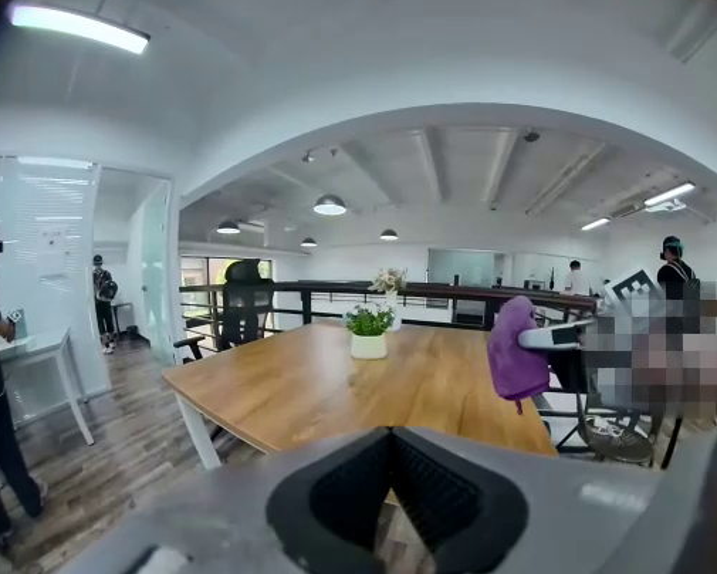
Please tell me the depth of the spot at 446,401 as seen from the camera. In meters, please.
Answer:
0.420 m
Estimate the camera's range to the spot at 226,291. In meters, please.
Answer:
1.546 m
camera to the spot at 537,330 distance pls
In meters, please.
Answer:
0.219 m
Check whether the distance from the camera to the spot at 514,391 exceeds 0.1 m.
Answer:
Yes
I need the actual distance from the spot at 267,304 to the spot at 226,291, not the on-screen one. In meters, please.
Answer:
0.413 m
